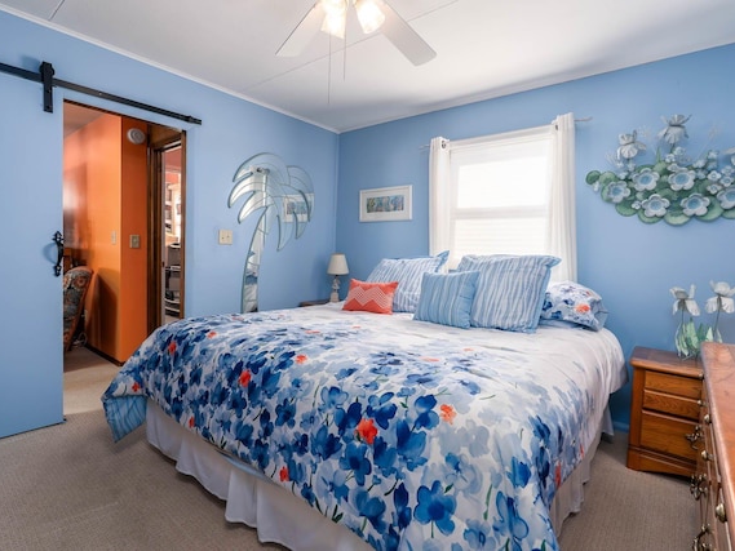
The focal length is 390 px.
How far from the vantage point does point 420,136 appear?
143 inches

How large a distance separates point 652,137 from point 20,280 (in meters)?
4.02

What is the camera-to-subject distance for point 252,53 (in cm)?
269

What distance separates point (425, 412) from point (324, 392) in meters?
0.38

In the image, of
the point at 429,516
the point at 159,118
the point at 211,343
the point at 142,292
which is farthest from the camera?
the point at 142,292

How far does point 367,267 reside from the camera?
13.4 ft

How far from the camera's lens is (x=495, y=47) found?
246 cm

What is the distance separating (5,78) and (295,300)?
2.58 meters

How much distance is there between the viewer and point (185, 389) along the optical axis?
183 centimetres

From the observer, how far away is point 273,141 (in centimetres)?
368

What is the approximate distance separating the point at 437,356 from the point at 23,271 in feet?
8.22

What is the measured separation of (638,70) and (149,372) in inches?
138

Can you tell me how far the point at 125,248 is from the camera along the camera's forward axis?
374 cm

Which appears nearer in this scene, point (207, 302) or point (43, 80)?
point (43, 80)

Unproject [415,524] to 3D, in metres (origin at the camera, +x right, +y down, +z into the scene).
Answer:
(0.13, 0.65, 1.01)

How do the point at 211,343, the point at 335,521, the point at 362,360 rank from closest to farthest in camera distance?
the point at 335,521, the point at 362,360, the point at 211,343

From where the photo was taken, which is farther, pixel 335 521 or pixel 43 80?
pixel 43 80

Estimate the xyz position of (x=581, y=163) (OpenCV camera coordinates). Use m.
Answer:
(1.53, -0.80, 2.74)

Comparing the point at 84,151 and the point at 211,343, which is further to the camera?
the point at 84,151

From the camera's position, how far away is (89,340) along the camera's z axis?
4.35 metres

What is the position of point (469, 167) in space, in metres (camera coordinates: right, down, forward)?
(0.88, -0.93, 3.31)

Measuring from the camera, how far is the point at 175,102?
3020 millimetres

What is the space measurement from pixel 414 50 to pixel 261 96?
6.42 ft
